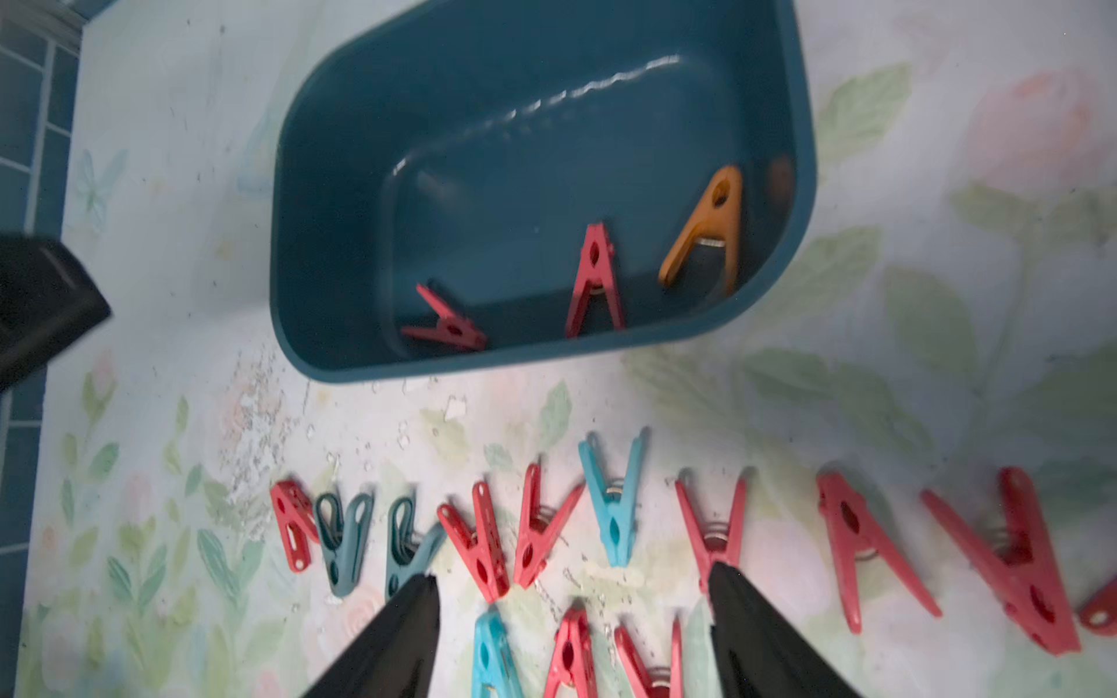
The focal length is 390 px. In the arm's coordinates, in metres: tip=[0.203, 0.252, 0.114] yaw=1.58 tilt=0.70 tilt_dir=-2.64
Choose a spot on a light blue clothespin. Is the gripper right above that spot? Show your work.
Light blue clothespin: pixel (614, 505)
Spot straight below the gripper: (645, 502)
Offset right in the picture ≈ -0.012 m
Offset up in the picture ≈ 0.000 m
Picture right, in the arm's axes = (cos(yaw), sin(yaw)) = (cos(1.58), sin(1.58)) = (-0.009, 1.000)
Picture up, in the arm's axes = (-sin(yaw), cos(yaw)) = (-1.000, -0.009)
Move = offset right × picture right + offset up × picture up = -0.012 × (-0.009, 1.000) + 0.000 × (-1.000, -0.009) = (0.000, -0.012) m
Goal = tip + move = (0.203, 0.252) + (0.000, -0.012) = (0.203, 0.240) m
Length of the move = √(0.000² + (-0.012)²) = 0.012 m
Lined up (within 0.02 m)? 0.012 < 0.02, so yes
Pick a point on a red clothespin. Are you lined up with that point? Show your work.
Red clothespin: pixel (1021, 575)
Spot straight below the gripper: (645, 502)
Offset right in the picture ≈ 0.133 m
Offset up in the picture ≈ -0.013 m
Picture right, in the arm's axes = (cos(yaw), sin(yaw)) = (cos(1.58), sin(1.58)) = (-0.009, 1.000)
Picture up, in the arm's axes = (-sin(yaw), cos(yaw)) = (-1.000, -0.009)
Move = offset right × picture right + offset up × picture up = 0.133 × (-0.009, 1.000) + (-0.013) × (-1.000, -0.009) = (0.012, 0.133) m
Goal = tip + move = (0.203, 0.252) + (0.012, 0.133) = (0.215, 0.385) m
Length of the move = √(0.012² + 0.133²) = 0.134 m
Lined up (within 0.02 m)? 0.134 ≥ 0.02, so no
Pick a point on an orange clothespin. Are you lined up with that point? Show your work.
Orange clothespin: pixel (715, 219)
Spot straight below the gripper: (645, 502)
Offset right in the picture ≈ 0.038 m
Offset up in the picture ≈ 0.122 m
Picture right, in the arm's axes = (cos(yaw), sin(yaw)) = (cos(1.58), sin(1.58)) = (-0.009, 1.000)
Picture up, in the arm's axes = (-sin(yaw), cos(yaw)) = (-1.000, -0.009)
Move = offset right × picture right + offset up × picture up = 0.038 × (-0.009, 1.000) + 0.122 × (-1.000, -0.009) = (-0.122, 0.037) m
Goal = tip + move = (0.203, 0.252) + (-0.122, 0.037) = (0.081, 0.289) m
Length of the move = √((-0.122)² + 0.037²) = 0.127 m
Lined up (within 0.02 m)? 0.127 ≥ 0.02, so no
